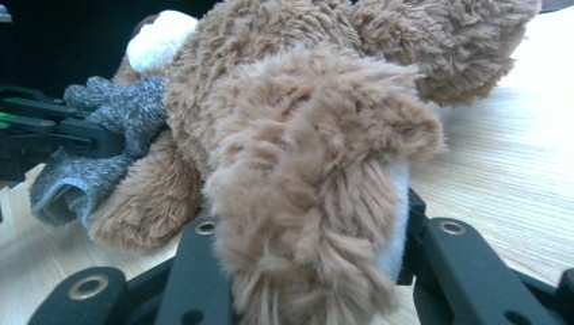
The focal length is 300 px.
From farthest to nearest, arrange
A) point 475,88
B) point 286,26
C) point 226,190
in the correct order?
1. point 475,88
2. point 286,26
3. point 226,190

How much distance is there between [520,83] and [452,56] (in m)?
0.10

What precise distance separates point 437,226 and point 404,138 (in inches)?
1.02

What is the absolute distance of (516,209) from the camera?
143 mm

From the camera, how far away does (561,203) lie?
0.453ft

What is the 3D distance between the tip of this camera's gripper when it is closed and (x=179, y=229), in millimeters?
150

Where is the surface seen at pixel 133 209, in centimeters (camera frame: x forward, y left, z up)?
(20.0, 10.4, -3.2)

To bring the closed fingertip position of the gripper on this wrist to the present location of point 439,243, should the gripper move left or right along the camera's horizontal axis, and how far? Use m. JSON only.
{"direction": "right", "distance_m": 0.027}

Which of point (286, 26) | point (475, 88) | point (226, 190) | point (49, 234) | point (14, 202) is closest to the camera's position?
point (226, 190)

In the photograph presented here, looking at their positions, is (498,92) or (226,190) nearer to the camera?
(226,190)

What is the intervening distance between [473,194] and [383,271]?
0.410 ft

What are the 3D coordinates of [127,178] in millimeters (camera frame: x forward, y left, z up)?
(204, 110, -11)

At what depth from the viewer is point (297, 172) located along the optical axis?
63 millimetres

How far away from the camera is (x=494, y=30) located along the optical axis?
0.14m

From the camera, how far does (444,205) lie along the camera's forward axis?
15.9 centimetres

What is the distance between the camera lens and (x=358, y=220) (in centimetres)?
6.2

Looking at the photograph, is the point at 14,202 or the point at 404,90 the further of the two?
the point at 14,202

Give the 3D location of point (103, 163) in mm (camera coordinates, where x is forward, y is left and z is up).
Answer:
(204, 128, -1)

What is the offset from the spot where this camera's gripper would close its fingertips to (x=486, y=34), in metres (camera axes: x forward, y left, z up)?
(0.023, -0.084, 0.066)

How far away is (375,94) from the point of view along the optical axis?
0.221 feet

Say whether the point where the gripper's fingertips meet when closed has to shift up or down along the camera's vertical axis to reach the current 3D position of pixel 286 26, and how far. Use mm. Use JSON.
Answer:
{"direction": "up", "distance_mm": 56}

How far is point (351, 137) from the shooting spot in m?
0.07

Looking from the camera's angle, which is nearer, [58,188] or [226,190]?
[226,190]

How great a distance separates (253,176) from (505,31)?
5.81 inches

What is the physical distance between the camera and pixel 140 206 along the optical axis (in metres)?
0.20

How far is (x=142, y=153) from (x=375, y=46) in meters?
0.17

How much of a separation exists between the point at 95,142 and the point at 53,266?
0.436ft
